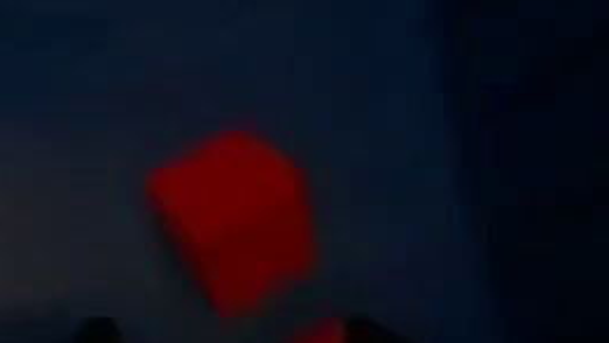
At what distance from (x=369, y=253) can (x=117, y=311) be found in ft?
0.226

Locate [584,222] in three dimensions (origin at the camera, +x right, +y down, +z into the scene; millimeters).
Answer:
(61, 12, 185)

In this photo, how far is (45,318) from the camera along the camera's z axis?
0.569 feet

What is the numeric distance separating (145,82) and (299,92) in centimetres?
4.2

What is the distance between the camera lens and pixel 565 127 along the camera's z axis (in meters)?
0.188

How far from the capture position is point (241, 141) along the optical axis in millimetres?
196

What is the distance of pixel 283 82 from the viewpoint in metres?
0.211

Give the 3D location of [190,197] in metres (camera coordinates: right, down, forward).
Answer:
(-0.028, 0.006, 0.183)

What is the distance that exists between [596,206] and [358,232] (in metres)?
0.056

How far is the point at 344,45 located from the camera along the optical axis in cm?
22.0

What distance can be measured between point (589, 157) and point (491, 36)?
0.144 ft

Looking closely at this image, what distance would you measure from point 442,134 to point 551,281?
51 mm

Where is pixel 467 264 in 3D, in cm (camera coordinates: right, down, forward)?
(4.3, 2.5, 21.6)

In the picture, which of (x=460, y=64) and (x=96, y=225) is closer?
(x=96, y=225)

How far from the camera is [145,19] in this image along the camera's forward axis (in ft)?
0.661

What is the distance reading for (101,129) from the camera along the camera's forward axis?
19.0 centimetres

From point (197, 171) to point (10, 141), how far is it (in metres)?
0.047

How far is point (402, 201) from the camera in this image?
0.704ft

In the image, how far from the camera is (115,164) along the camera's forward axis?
18.9 cm

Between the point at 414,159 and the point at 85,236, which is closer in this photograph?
the point at 85,236
